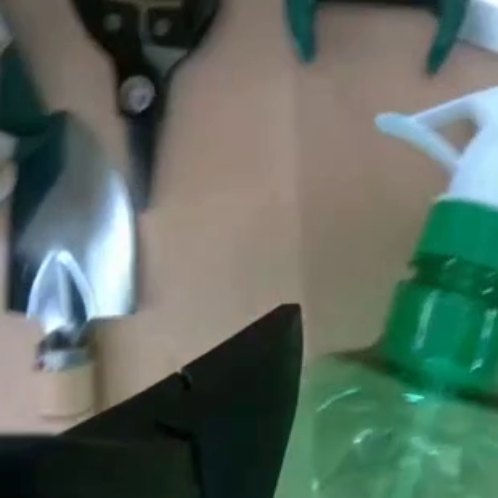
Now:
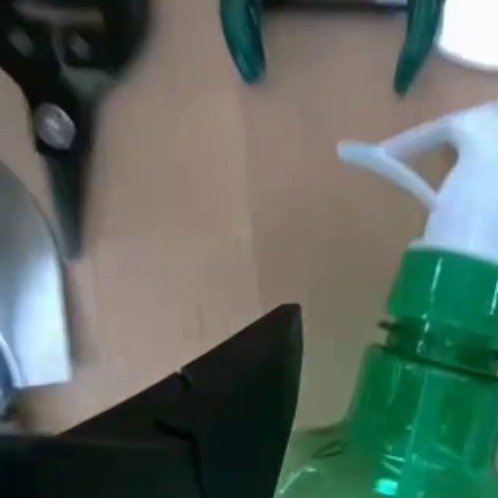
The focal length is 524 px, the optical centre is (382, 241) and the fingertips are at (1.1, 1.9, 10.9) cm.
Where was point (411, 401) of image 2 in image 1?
[433, 328]
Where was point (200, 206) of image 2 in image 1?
[255, 167]
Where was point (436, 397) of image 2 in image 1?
[454, 325]
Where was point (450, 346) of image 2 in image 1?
[467, 282]
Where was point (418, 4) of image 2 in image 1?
out of view
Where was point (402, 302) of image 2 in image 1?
[428, 245]
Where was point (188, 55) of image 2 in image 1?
[253, 39]
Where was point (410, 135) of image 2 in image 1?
[439, 110]
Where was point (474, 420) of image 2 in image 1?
[487, 343]
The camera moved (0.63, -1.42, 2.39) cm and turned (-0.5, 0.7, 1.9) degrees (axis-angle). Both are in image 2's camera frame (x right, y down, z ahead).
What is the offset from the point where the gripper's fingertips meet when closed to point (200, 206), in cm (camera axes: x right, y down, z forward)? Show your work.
In image 1: (255, 167)
Lens distortion: small
Without the rotation = (255, 167) rotated by (0.5, -0.7, -1.9) degrees = (246, 166)
Parallax in x = 246 − 200 = 46 px
Pixels from centre = 246 − 382 = -136 px
Depth = (focal length × move right − pixels from centre × move ahead) ÷ parallax = (524 × 0.63 − (-136) × 2.39) ÷ 46 = (330.12 − (-325.04)) ÷ 46 = 655.16 ÷ 46 = 14.2 cm
Right of the camera = (x − centre x) × depth ÷ focal length = (200 − 382) × 14.2 ÷ 524 = -4.9 cm
Down from the camera = (y − centre y) × depth ÷ focal length = (206 − 241) × 14.2 ÷ 524 = -0.9 cm
Offset = (right, down, depth) − fingertips = (-4.9, -0.9, 14.2) − (1.1, 1.9, 10.9) = (-6.0, -2.8, 3.3) cm
Would the fingertips close on that exact spot? no
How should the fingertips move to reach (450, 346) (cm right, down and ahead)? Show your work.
In image 1: (467, 282)
Lens distortion: small
Without the rotation = (467, 282) rotated by (0.5, -0.7, -1.9) degrees = (462, 275)
Parallax in y = 275 − 346 = -71 px
Pixels from centre = 275 − 241 = 34 px
Depth = (focal length × move down − pixels from centre × move ahead) ÷ parallax = (524 × (-1.42) − 34 × 2.39) ÷ (-71) = (-744.08 − 81.26) ÷ (-71) = -825.34 ÷ (-71) = 11.6 cm
Right of the camera = (x − centre x) × depth ÷ focal length = (450 − 382) × 11.6 ÷ 524 = 1.5 cm
Down from the camera = (y − centre y) × depth ÷ focal length = (346 − 241) × 11.6 ÷ 524 = 2.3 cm
Offset = (right, down, depth) − fingertips = (1.5, 2.3, 11.6) − (1.1, 1.9, 10.9) = (0.4, 0.4, 0.7) cm
Would the fingertips close on that exact spot? yes
